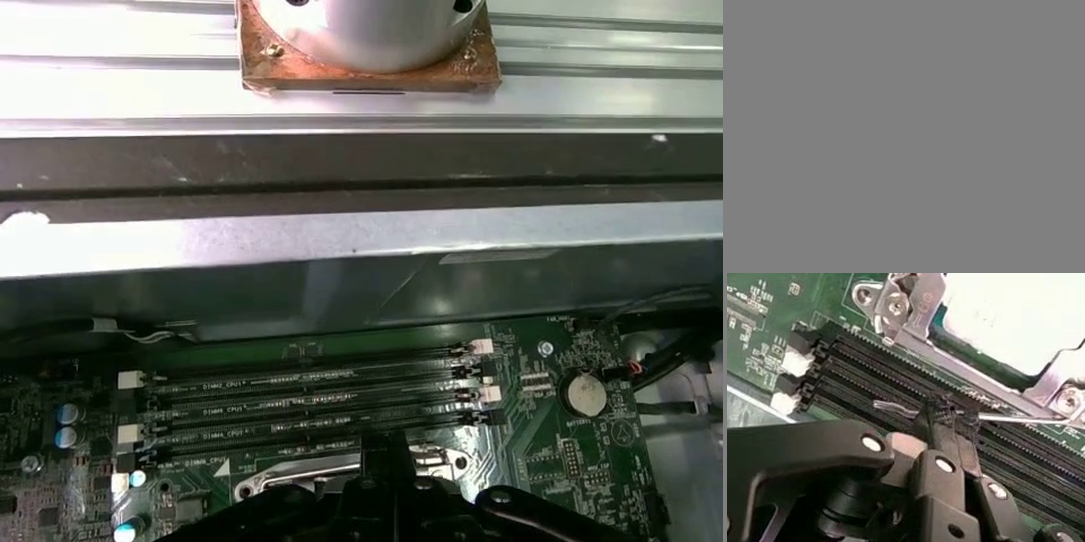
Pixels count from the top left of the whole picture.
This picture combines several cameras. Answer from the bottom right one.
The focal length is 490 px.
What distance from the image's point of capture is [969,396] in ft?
0.626

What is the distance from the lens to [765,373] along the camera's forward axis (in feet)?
0.692

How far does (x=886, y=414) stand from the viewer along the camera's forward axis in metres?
0.202

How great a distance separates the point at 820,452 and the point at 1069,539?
0.065 metres

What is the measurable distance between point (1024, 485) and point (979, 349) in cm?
6.7

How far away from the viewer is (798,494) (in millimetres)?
97

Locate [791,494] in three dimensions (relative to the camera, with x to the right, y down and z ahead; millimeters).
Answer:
(-22, 17, 94)

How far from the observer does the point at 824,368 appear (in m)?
0.194

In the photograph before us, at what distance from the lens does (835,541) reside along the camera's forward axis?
0.356 feet

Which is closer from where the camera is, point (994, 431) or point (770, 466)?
point (770, 466)

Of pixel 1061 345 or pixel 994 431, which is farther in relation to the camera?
pixel 994 431

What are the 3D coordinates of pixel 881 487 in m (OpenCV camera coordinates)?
(-0.006, 0.018, 0.108)

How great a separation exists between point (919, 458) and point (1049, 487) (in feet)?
0.337

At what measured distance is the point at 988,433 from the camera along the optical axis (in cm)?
19.5

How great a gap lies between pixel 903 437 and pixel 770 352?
0.314 ft

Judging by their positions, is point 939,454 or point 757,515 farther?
point 939,454

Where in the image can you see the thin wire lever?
(893, 404)

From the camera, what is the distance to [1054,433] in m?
0.190
